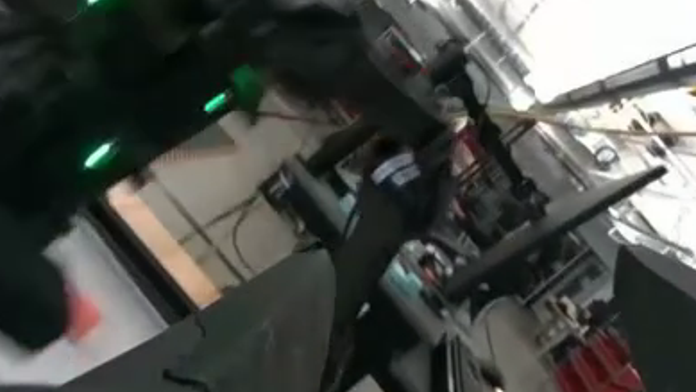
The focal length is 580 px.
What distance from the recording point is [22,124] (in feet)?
0.848

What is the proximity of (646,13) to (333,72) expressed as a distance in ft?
12.212

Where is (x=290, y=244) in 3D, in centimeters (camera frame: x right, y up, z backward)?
(-34.7, -30.2, -377.6)

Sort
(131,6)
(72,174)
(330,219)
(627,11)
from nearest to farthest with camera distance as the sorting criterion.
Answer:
(131,6) → (72,174) → (330,219) → (627,11)

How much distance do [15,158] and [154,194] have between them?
269.0cm

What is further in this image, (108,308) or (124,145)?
(108,308)

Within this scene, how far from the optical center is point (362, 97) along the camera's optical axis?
1.170 feet

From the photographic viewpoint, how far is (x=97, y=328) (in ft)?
2.059

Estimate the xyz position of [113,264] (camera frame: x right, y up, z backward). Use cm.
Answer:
(-26.2, -7.6, -70.0)

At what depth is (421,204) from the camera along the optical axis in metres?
0.494

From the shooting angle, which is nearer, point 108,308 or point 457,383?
point 108,308

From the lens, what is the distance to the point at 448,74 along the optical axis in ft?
3.739

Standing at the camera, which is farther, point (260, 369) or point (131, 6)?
point (131, 6)

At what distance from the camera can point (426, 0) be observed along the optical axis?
207.15 inches

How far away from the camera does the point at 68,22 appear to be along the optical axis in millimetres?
237

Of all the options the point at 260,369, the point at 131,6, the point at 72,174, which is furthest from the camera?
the point at 72,174

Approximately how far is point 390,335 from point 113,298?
1.799ft

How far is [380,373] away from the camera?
106.5 cm

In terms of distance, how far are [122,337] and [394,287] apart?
1.850 ft

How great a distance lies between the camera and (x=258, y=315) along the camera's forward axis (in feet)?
0.255

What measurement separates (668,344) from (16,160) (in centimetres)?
26.7

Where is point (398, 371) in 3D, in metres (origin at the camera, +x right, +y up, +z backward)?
(0.094, -0.317, -1.063)
